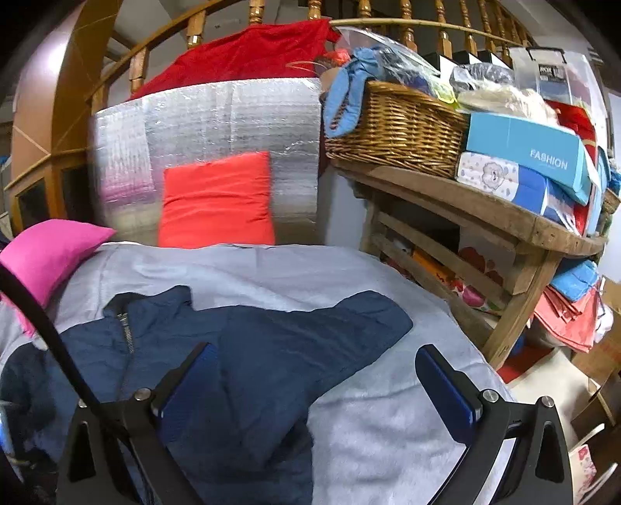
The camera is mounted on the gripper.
Prompt: Which is closer: the wooden shelf @ (458, 198), the grey-covered bed @ (388, 420)? Answer in a sentence.
Response: Comparing the wooden shelf @ (458, 198) with the grey-covered bed @ (388, 420), the nearer to the camera is the grey-covered bed.

Prompt: Am I right that pixel (283, 210) is closer to the camera than pixel (144, 285), or not? Return a boolean.
Response: false

Prompt: Am I right that pixel (310, 131) is closer to the camera than pixel (330, 318), or not? Return a boolean.
Response: false

Prompt: Is pixel (429, 337) further back in the scene than pixel (245, 391)? Return a boolean.
Response: true

Prompt: Checking: how far is pixel (324, 437) from my camera right now? Use cm. Answer in a sentence.
Response: Pixel (324, 437) is at a depth of 21.8 cm.

